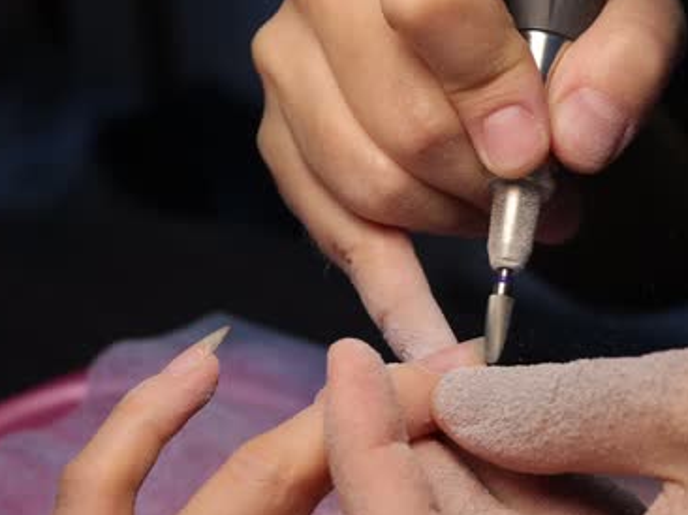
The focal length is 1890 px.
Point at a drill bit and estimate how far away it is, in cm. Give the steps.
Location: (499, 318)
Opposite edges: (491, 363), (506, 269)
Size in pixels = √((506 − 491)² + (363 − 269)²) = 95 px
Real size ≈ 1.9 cm
Distance from the camera = focal length × real size / size in pixels = 1890 × 1.9 / 95 = 37.8 cm
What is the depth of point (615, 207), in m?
0.493
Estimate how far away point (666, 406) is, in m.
0.305
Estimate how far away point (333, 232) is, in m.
0.447
